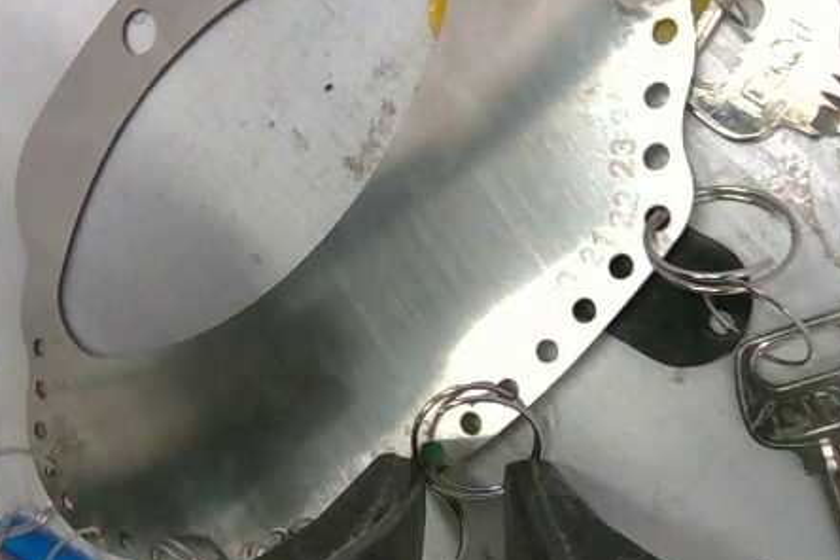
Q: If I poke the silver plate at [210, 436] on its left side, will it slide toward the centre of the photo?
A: yes
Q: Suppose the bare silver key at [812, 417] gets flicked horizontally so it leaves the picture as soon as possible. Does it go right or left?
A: right
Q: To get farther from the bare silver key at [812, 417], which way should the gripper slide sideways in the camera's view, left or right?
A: left
